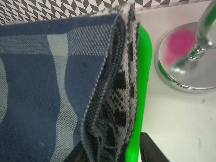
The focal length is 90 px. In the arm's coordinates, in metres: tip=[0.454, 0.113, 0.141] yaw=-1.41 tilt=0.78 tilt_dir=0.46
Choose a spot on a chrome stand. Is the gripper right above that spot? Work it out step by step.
Chrome stand: at (192, 67)
Going straight down, the gripper lands at: (122, 120)
Offset right in the image: about 0.151 m
Offset up in the image: about 0.106 m
Image right, in the arm's axes = (cos(yaw), sin(yaw)) = (cos(-1.41), sin(-1.41)) = (0.160, -0.987)
Image up, in the arm's axes = (-sin(yaw), cos(yaw)) = (0.987, 0.160)
Move = offset right * image right + offset up * image up = 0.151 * (0.160, -0.987) + 0.106 * (0.987, 0.160) = (0.129, -0.132) m
Goal = tip + move = (0.454, 0.113) + (0.129, -0.132) = (0.583, -0.019) m
Length of the move = sqrt(0.129^2 + (-0.132)^2) = 0.185 m
Lined up (within 0.02 m)? 0.185 >= 0.02, so no
